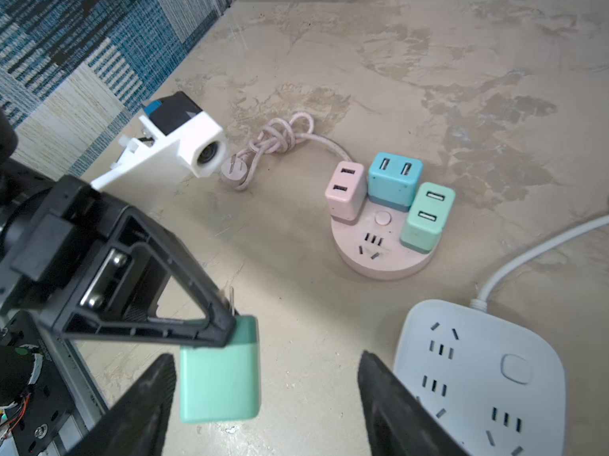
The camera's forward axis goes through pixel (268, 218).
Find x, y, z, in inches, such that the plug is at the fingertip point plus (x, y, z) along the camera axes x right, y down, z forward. [-0.9, 1.0, 1.6]
